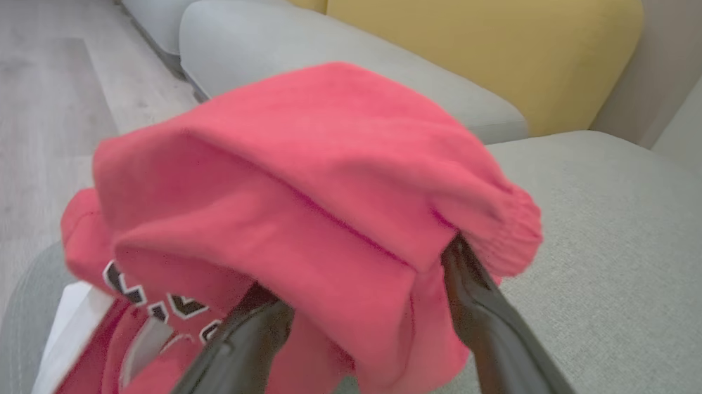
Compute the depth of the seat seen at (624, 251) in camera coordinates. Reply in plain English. 36.1 cm, roughly.
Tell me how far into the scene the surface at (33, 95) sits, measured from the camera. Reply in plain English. I'd say 121.9 cm.
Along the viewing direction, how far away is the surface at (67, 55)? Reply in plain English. 157.0 cm from the camera.
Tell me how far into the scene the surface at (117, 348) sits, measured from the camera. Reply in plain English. I'd estimate 14.9 cm.
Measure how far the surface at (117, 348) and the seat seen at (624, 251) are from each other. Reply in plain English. I'd say 44.5 cm.
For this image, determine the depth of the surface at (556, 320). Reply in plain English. Roughly 26.5 cm.
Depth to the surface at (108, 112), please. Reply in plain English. It's about 120.5 cm away.
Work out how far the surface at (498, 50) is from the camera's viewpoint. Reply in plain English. Close to 97.7 cm.
